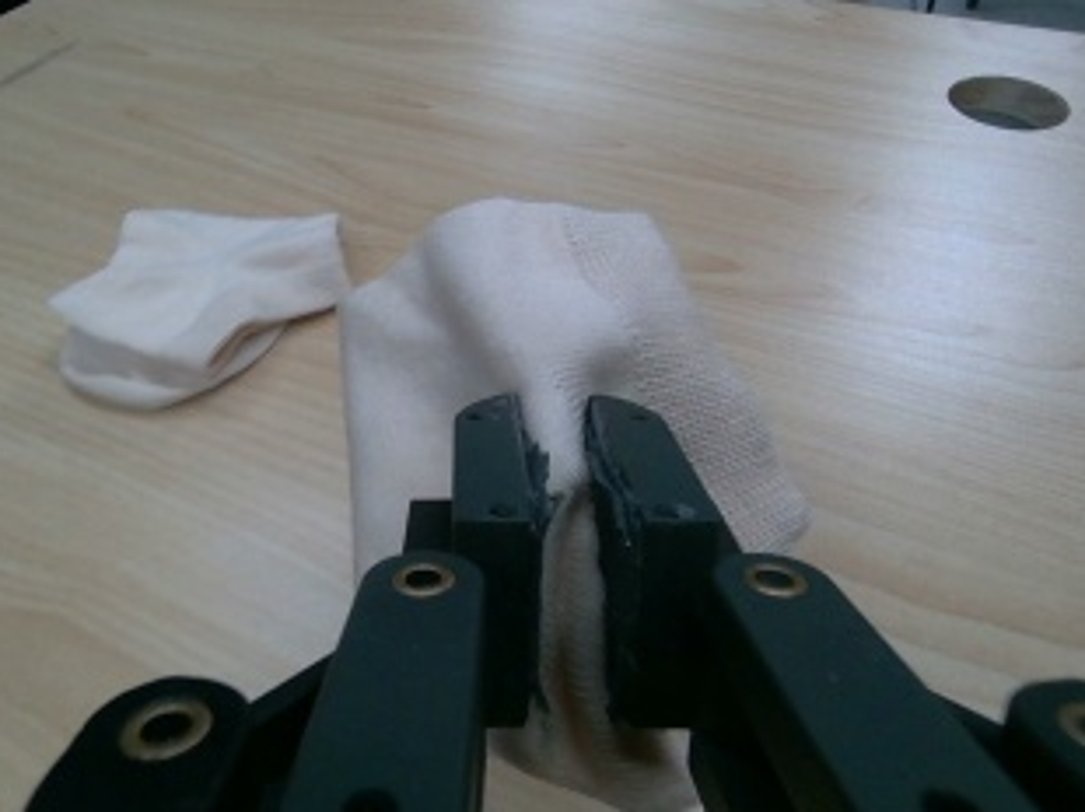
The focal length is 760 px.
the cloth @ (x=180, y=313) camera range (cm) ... 24.9
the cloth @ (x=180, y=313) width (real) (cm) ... 8.3
